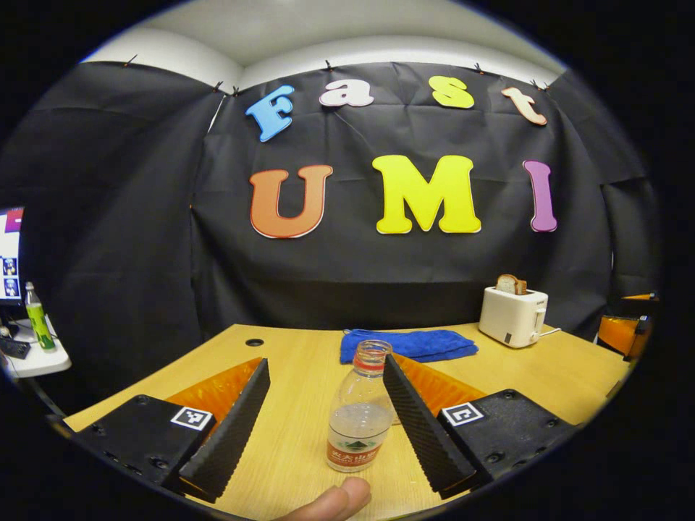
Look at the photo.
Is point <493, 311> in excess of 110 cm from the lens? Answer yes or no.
No
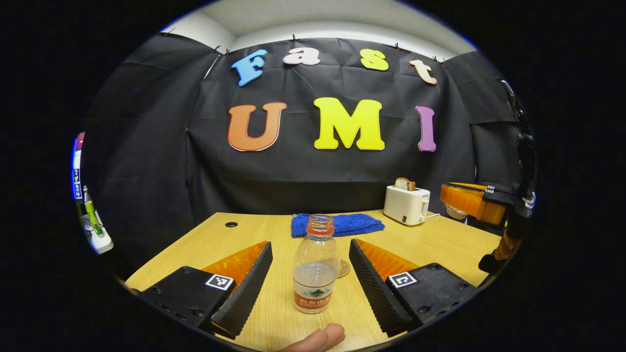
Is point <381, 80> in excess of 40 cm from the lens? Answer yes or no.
Yes
